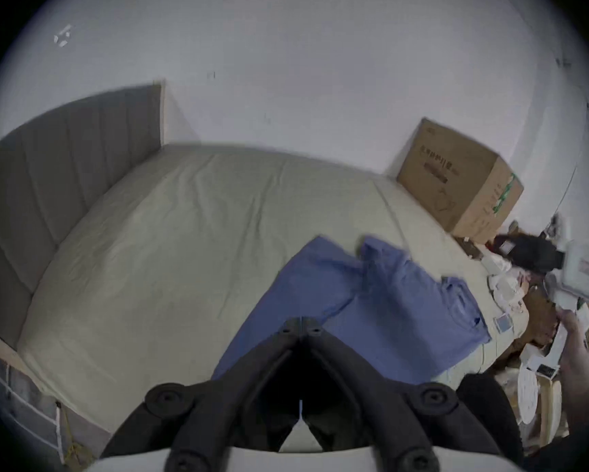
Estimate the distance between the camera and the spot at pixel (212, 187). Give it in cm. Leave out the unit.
59.5
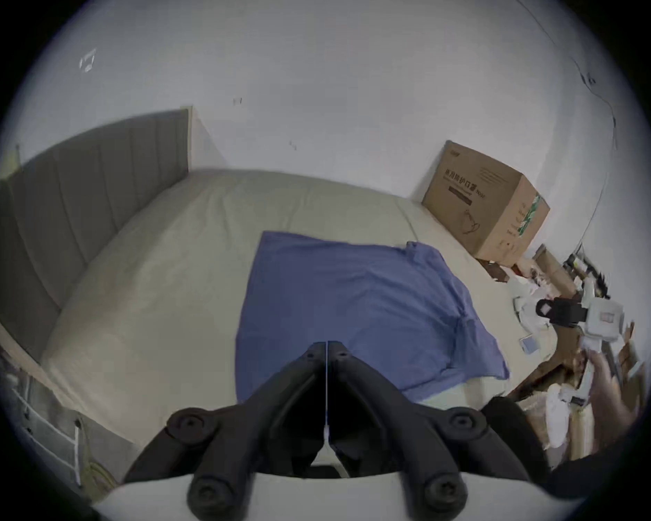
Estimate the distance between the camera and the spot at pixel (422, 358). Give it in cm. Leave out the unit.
34.2
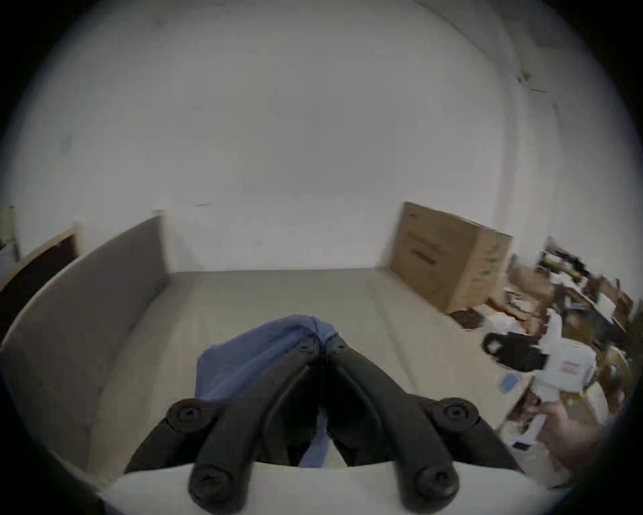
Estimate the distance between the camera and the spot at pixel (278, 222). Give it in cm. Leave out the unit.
103.3
